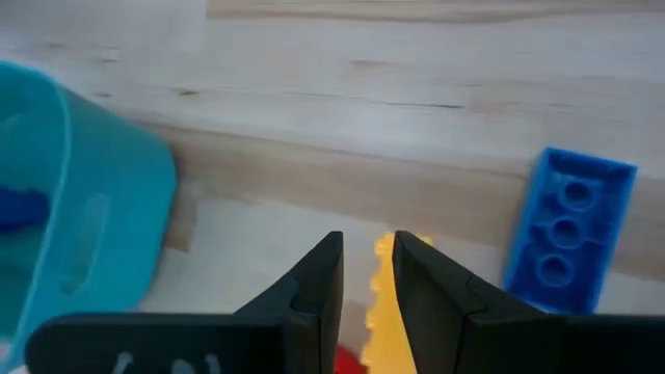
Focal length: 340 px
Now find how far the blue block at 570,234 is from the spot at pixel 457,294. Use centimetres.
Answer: roughly 10.7 centimetres
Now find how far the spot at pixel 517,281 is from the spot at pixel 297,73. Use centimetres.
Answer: roughly 16.2 centimetres
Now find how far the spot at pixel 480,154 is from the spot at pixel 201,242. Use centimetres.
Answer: roughly 17.3 centimetres
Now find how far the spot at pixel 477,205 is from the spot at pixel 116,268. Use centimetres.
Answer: roughly 19.5 centimetres
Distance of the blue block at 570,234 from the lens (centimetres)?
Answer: Roughly 14.1 centimetres from the viewpoint.
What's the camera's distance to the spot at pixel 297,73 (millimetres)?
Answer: 206 millimetres or so.
